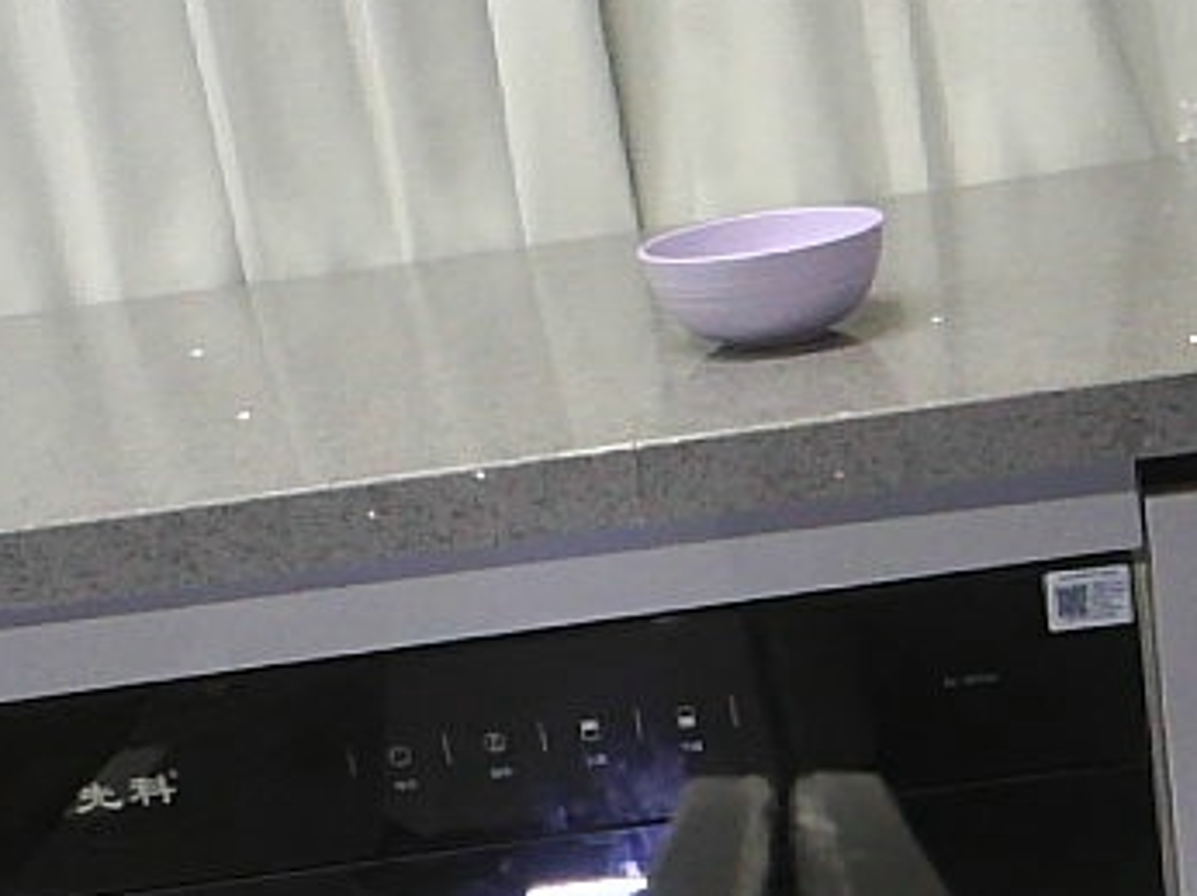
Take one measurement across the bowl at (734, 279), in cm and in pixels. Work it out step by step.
Actual span ~ 11.5 cm
Opposite edges: (653, 285), (874, 270)
Apparent span = sqrt((874 - 653)**2 + (285 - 270)**2) = 222 px
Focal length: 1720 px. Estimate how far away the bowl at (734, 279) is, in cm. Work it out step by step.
Depth = focal length * actual span / apparent span = 1720 * 11.5 / 222 = 89.1 cm
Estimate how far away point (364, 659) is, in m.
0.82
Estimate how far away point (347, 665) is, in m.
0.82
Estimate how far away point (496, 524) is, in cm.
78.3
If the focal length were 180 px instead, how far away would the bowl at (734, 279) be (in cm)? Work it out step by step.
Depth = focal length * actual span / apparent span = 180 * 11.5 / 222 = 9.3 cm
